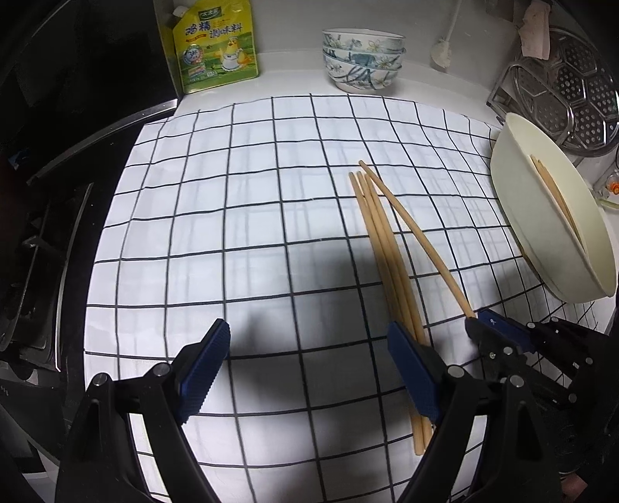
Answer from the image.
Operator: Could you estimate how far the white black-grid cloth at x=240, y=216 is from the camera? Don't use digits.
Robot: eighteen centimetres
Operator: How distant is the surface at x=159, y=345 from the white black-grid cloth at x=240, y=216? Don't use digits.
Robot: twelve centimetres
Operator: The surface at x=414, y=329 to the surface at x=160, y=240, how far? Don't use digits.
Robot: twenty-one centimetres
